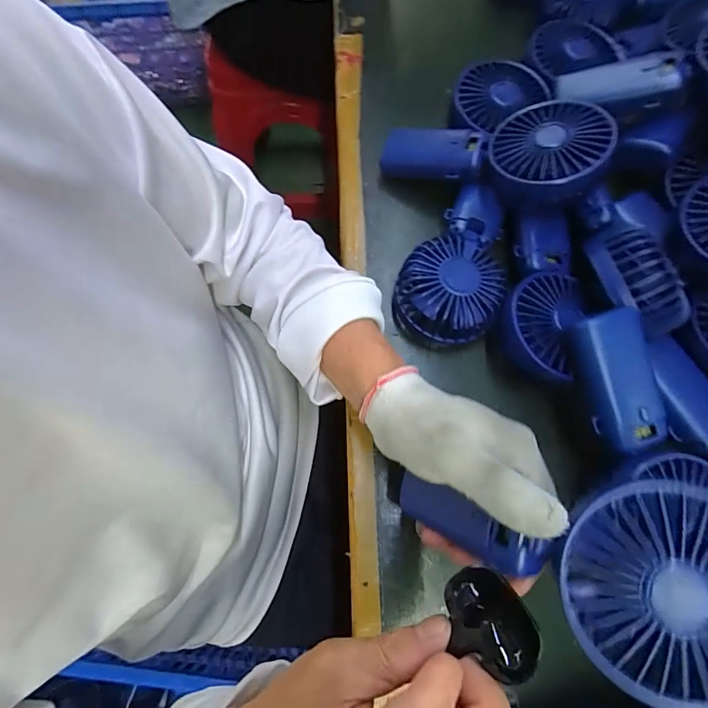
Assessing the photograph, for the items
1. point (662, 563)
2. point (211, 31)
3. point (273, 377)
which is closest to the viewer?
point (662, 563)

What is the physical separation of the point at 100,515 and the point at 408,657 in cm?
19.9

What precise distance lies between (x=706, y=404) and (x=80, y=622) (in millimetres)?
469

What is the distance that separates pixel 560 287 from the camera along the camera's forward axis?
1.035ft

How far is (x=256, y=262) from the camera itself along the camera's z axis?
313mm

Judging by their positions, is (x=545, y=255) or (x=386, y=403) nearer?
(x=386, y=403)

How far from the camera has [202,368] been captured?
0.305 metres

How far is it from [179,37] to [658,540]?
897mm

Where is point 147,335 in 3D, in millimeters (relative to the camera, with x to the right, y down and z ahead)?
(-122, -11, 242)

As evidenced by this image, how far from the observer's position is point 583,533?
0.184 m

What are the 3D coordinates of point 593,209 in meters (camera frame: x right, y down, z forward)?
(0.193, -0.117, 0.329)

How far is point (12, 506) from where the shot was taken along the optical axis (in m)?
0.200

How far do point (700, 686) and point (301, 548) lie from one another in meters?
0.358

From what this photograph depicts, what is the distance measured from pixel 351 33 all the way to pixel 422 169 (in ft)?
0.691

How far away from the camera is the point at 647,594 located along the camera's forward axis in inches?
6.71

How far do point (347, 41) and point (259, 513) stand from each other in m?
0.503

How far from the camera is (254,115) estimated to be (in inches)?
33.30

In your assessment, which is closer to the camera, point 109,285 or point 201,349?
point 109,285

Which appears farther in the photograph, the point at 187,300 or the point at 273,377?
the point at 273,377

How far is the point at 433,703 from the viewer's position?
0.505ft

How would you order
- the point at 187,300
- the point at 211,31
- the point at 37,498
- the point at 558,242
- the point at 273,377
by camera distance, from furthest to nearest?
the point at 211,31, the point at 273,377, the point at 558,242, the point at 187,300, the point at 37,498

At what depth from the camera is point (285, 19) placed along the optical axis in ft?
2.052

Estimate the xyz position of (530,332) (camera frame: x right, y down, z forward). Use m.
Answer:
(0.127, -0.015, 0.295)
